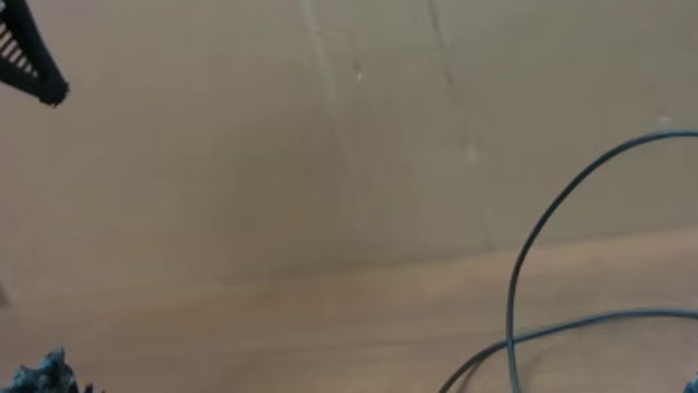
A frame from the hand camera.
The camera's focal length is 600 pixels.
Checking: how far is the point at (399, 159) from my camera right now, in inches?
approximately 26.1 in
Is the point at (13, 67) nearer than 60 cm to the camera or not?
yes
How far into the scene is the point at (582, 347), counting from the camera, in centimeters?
approximately 44.9 cm
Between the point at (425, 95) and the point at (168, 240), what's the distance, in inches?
approximately 16.6 in
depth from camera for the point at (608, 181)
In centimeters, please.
approximately 58.2 cm
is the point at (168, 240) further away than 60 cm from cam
yes
